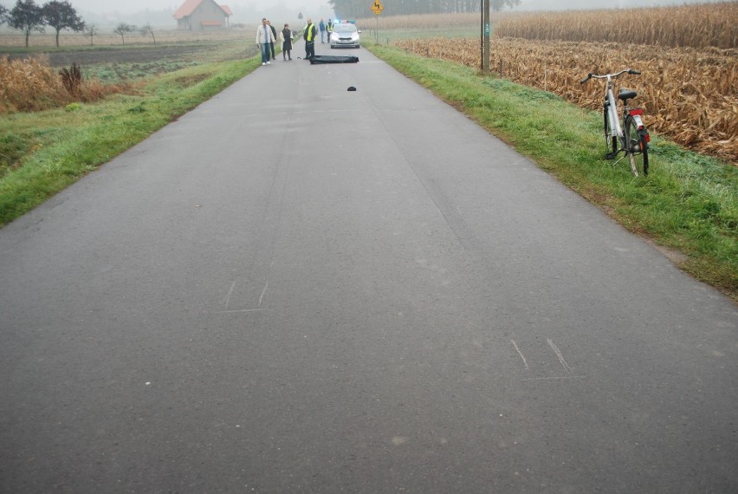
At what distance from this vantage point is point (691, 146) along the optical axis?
10.7 meters

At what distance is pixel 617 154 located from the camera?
869 cm

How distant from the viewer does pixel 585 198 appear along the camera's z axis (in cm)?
750

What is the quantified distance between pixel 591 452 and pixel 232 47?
59.4 metres

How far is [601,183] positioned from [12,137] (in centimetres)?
1299

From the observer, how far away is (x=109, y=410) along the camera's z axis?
3633mm

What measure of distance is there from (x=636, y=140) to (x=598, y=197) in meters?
1.12

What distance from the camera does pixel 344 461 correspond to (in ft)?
10.4

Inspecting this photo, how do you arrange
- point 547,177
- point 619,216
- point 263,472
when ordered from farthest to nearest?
point 547,177
point 619,216
point 263,472

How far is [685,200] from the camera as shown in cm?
707

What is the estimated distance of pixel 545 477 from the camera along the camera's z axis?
3.01 meters

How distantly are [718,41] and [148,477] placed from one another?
30.6m

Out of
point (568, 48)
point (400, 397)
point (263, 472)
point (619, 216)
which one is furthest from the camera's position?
point (568, 48)

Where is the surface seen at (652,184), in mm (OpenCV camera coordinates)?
(3605, -798, 7637)

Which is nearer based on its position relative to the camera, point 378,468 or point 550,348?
point 378,468

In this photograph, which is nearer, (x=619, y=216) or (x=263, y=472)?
(x=263, y=472)

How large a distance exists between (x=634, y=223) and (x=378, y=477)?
4.76 m

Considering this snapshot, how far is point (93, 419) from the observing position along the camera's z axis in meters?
3.55

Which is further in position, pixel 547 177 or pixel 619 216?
pixel 547 177

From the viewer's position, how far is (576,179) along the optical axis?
825cm

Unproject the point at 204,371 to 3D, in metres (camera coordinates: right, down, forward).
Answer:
(-1.10, 0.83, 4.02)

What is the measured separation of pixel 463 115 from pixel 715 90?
5683mm

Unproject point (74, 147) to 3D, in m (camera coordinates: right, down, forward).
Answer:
(-5.38, -1.81, 10.95)
